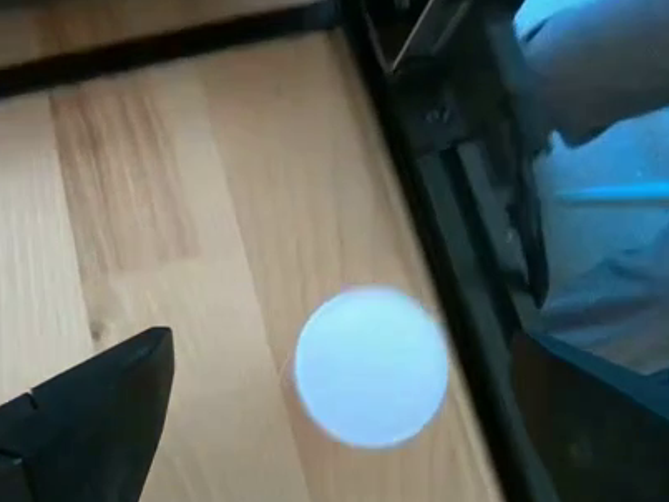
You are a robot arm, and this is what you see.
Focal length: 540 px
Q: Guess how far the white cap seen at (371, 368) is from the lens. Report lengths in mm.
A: About 86 millimeters.
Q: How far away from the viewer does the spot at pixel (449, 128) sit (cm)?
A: It's about 16.3 centimeters away.
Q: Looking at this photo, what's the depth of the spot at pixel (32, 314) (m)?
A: About 0.141 meters from the camera.
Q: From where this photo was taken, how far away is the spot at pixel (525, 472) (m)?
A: It's about 0.145 meters away.
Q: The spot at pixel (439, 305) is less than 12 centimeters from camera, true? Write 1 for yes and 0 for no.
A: 0
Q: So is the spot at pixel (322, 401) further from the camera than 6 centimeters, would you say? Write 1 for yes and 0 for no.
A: 1
